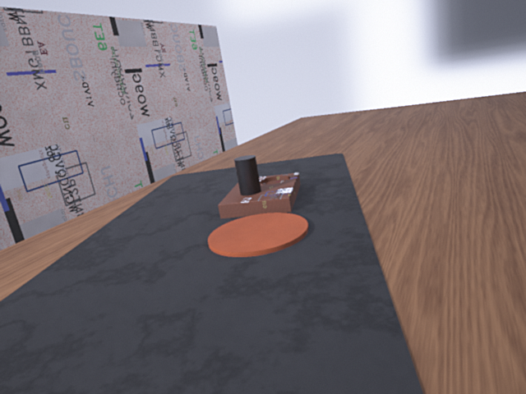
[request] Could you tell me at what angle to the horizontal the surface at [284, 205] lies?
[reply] 90 deg.
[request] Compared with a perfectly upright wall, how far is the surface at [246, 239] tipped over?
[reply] 90 deg.
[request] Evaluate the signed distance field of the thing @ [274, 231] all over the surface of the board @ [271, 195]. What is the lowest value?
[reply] 8 mm.
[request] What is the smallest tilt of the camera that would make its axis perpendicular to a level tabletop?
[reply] 74 deg.
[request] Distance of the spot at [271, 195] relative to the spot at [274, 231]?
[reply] 75 mm.
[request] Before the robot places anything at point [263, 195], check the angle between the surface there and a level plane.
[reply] 2 deg.
